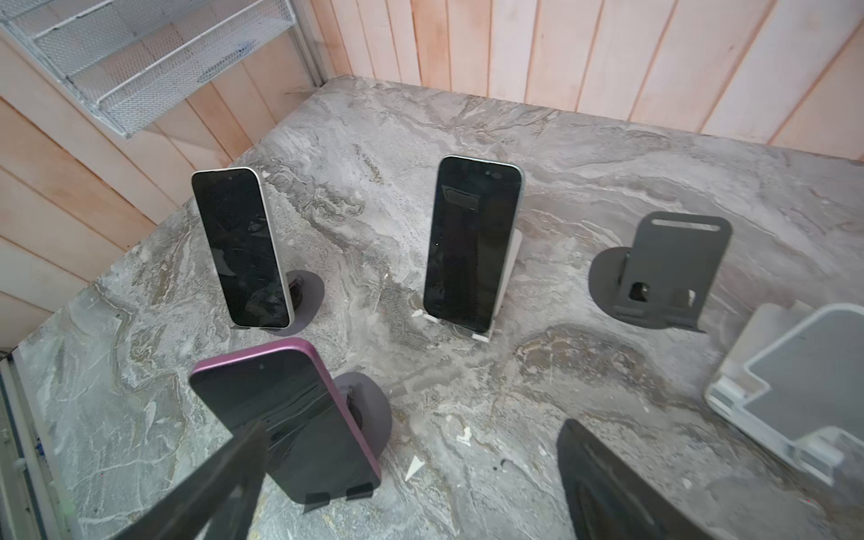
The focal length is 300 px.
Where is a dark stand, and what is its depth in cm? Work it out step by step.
Position in the image: (649, 282)
Edges: (607, 249), (712, 282)
Apparent span = sqrt((712 - 607)^2 + (282 - 249)^2) = 110 px
Real span ≈ 9.4 cm
Depth = focal length * real span / apparent span = 300 * 9.4 / 110 = 25.6 cm
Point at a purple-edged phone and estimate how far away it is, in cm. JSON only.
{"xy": [268, 383], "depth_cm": 16.7}
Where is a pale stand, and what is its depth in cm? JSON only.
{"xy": [484, 338], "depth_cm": 28.2}
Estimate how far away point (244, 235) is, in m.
0.278
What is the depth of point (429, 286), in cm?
29.8
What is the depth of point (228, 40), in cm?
47.1
